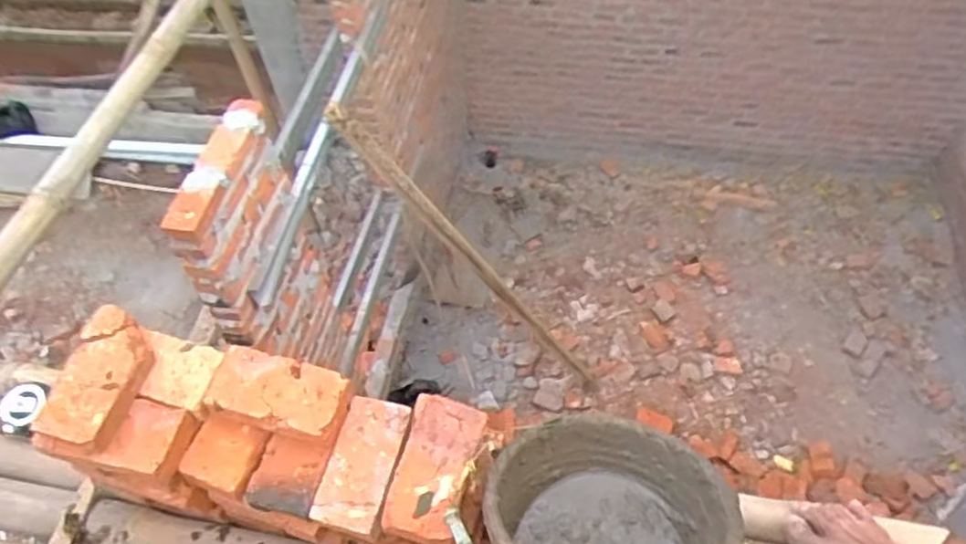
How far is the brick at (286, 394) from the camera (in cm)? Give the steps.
Edge pixels: (212, 375), (345, 415)
Physical span ≈ 16.9 cm
Apparent span = sqrt((345 - 212)^2 + (415 - 375)^2) = 139 px
Focal length ≈ 700 px
Depth = focal length * physical span / apparent span = 700 * 16.9 / 139 = 85.1 cm
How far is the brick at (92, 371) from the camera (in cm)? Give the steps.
Edge pixels: (129, 314), (54, 456)
Physical span ≈ 19.1 cm
Apparent span = sqrt((129 - 54)^2 + (456 - 314)^2) = 161 px
Depth = focal length * physical span / apparent span = 700 * 19.1 / 161 = 83.0 cm
